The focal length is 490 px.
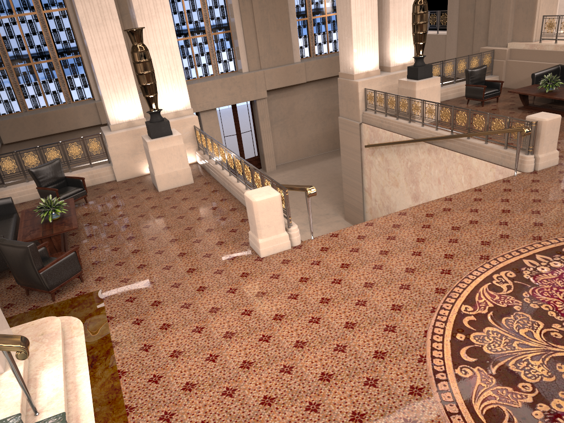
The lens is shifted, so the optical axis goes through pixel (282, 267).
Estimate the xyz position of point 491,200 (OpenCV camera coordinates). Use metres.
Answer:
(3.07, -0.97, 7.12)

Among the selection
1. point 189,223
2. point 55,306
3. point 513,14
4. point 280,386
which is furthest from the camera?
point 513,14

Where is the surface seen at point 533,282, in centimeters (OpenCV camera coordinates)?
(271, 16, 523)

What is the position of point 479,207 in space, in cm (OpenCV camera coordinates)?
(284, -86, 697)

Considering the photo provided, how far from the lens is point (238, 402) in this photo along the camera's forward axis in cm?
421

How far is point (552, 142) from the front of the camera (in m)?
7.78

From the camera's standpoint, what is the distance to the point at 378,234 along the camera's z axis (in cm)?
662

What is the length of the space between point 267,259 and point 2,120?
12501mm

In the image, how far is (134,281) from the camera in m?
6.33

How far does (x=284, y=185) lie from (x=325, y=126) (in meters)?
13.4

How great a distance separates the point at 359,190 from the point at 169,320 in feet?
28.1

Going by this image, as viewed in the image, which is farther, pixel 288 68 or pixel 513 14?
pixel 288 68

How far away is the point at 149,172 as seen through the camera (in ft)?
34.1

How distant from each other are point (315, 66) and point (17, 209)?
1228 cm

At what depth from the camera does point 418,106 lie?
998 centimetres

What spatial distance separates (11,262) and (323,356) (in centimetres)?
399

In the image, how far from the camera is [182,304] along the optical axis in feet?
18.7

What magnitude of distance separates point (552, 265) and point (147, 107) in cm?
1403

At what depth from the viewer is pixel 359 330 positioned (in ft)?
16.0

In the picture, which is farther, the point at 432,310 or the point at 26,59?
the point at 26,59

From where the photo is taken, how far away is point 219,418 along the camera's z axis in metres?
4.08

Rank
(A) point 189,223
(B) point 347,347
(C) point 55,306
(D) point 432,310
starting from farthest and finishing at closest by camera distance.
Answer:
(A) point 189,223 > (C) point 55,306 > (D) point 432,310 > (B) point 347,347
